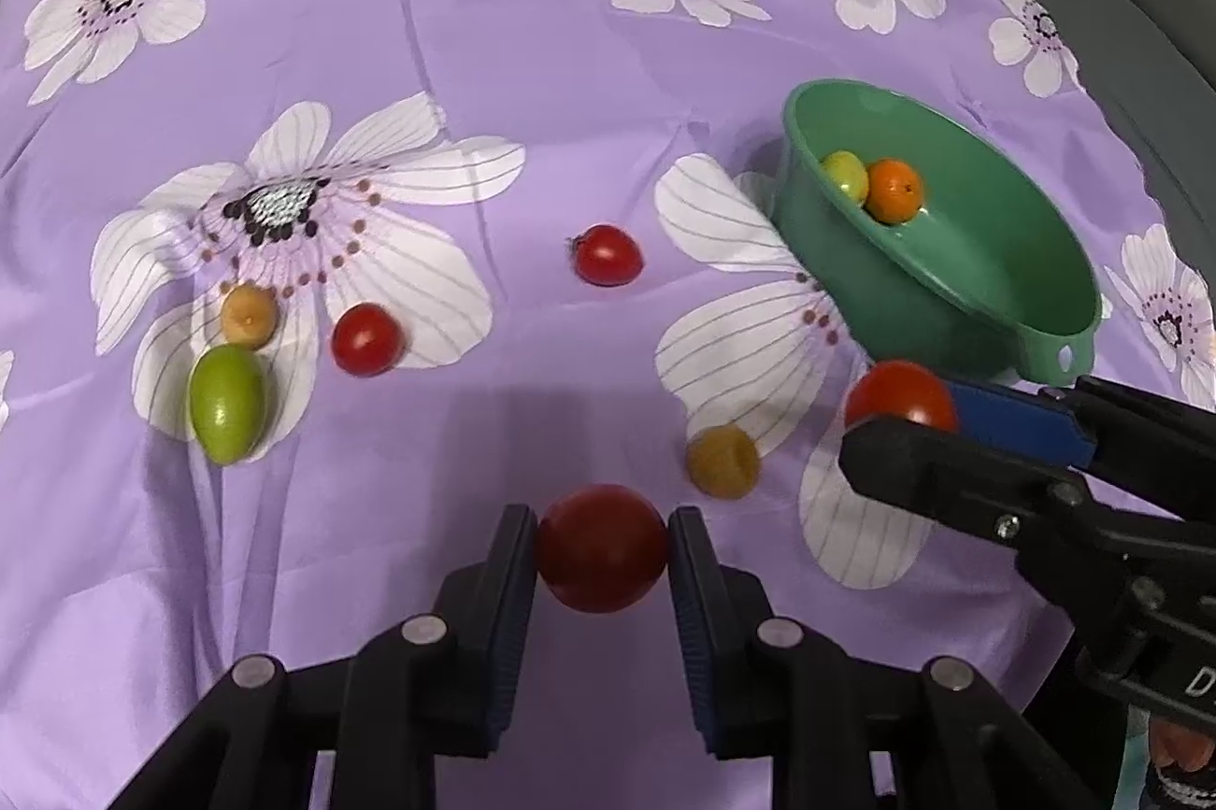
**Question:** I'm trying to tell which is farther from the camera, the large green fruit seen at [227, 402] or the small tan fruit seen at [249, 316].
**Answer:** The small tan fruit.

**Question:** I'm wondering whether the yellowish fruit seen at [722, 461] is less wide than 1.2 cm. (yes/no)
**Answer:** No.

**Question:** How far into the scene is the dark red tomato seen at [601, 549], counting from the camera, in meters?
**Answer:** 0.108 m.

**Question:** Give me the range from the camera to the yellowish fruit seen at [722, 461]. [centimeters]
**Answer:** 20.3 cm.

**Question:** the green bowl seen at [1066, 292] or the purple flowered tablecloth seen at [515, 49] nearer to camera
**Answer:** The green bowl.

